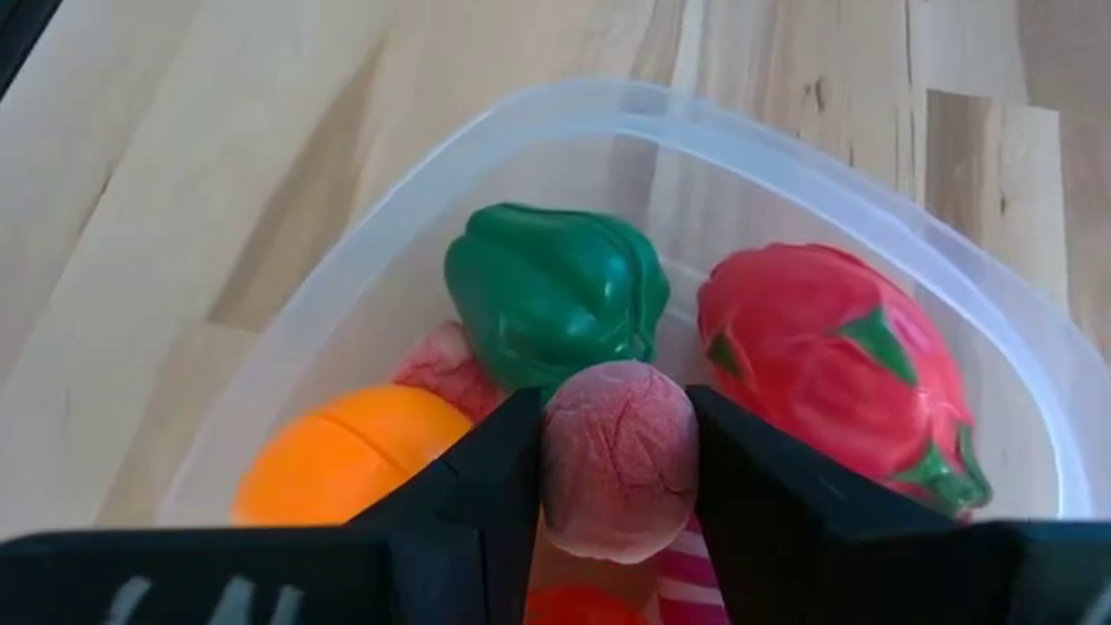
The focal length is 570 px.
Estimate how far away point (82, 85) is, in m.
0.189
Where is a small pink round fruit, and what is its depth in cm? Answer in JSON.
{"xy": [618, 414], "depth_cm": 9.1}
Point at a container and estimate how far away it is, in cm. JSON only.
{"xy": [622, 148], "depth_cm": 18.2}
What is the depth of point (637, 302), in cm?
12.9
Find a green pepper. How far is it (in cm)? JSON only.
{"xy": [558, 280], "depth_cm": 12.6}
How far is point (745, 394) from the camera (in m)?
0.124
